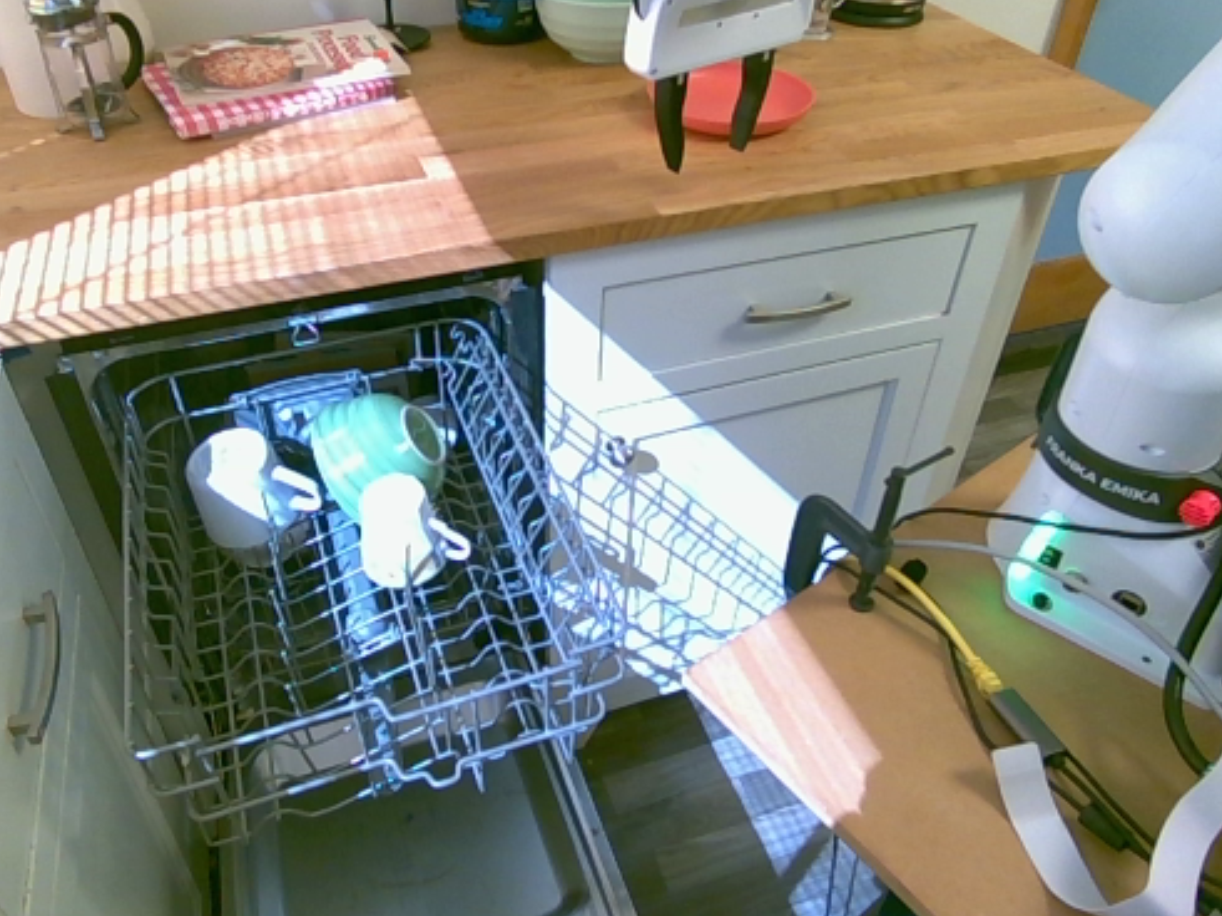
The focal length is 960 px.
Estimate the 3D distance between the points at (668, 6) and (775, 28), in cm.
13.8
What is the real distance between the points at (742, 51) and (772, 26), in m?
0.04
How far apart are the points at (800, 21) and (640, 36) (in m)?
0.18
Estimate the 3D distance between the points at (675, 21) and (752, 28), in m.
0.10
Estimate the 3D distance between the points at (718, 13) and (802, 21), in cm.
10.9
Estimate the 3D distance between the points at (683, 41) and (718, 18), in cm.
4.2
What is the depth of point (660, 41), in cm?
78.5
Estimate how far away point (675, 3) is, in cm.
77.4
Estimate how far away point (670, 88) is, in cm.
82.9
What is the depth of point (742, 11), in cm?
82.7
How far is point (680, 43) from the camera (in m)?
0.80
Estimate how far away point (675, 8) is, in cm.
77.7
